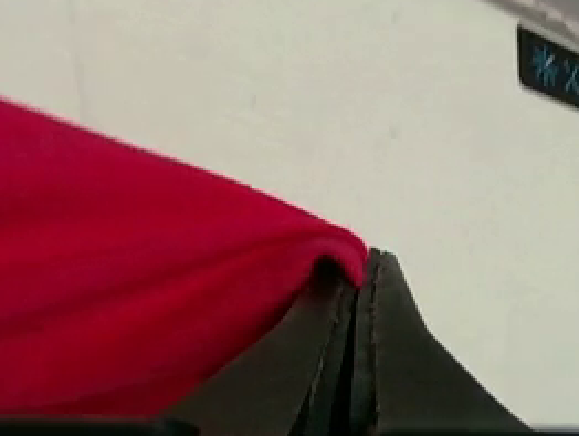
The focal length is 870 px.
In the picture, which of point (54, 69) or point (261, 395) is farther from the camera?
point (54, 69)

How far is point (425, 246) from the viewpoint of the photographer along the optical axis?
0.343 m

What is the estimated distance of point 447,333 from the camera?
34.2 centimetres

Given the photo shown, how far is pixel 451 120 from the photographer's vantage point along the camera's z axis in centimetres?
36.7

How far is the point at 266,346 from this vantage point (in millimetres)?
101

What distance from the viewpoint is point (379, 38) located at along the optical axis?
0.352m

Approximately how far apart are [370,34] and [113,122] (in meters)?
0.122

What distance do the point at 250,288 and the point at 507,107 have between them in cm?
27.0

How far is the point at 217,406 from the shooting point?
3.33 inches

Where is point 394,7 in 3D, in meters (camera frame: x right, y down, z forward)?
(0.045, -0.089, 0.361)

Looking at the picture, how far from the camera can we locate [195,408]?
0.084 metres

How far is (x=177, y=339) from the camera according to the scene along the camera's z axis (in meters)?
0.157

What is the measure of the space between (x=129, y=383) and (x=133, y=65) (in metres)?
0.148

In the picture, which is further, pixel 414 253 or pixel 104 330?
pixel 414 253

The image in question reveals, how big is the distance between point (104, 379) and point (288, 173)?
0.161 meters

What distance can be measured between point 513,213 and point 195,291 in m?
0.250

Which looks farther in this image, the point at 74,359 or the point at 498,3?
the point at 498,3

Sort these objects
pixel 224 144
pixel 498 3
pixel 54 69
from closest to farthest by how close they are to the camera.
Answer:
pixel 54 69 → pixel 224 144 → pixel 498 3

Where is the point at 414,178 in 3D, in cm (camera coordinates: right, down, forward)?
(5.1, -1.6, 34.8)

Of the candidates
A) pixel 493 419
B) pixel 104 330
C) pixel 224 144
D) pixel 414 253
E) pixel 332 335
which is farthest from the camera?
pixel 414 253

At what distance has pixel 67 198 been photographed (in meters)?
0.176

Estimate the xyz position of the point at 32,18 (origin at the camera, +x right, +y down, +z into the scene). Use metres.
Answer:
(-0.076, -0.060, 0.267)

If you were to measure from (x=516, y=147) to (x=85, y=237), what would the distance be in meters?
0.263
